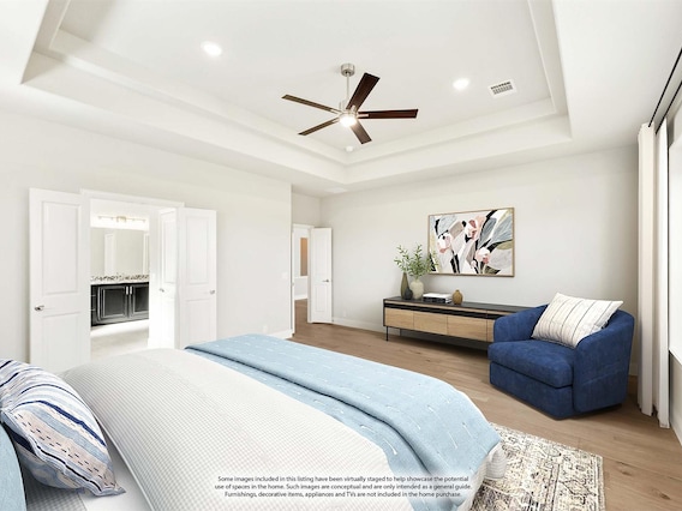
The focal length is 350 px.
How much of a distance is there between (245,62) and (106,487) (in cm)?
300

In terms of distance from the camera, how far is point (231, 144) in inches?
156

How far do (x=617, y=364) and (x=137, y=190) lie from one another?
4.92 metres

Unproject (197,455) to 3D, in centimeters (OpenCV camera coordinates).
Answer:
(-42, 59, 102)

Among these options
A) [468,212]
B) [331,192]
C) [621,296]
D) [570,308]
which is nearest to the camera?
[570,308]

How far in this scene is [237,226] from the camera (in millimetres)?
4882

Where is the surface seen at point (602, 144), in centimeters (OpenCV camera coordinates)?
(283, -121, 373)

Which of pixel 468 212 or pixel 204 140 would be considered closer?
pixel 204 140

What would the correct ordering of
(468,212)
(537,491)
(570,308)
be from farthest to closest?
1. (468,212)
2. (570,308)
3. (537,491)

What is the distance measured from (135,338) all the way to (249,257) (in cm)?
227

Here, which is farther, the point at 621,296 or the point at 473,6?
the point at 621,296

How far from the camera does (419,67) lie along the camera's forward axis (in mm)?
2997

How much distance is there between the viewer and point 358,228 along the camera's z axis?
6256 millimetres

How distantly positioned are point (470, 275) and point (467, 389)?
1.94m

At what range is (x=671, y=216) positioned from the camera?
2.64 meters

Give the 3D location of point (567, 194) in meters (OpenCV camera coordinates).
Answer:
(2.75, -0.74, 4.17)

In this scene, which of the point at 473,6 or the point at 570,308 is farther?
the point at 570,308

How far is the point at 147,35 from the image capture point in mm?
2596

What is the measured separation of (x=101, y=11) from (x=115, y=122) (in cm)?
109

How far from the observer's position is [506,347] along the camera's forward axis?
3.27 m

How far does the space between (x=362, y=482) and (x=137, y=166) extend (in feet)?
13.1

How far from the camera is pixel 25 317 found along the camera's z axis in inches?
123

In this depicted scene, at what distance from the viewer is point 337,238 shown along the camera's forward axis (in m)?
6.59
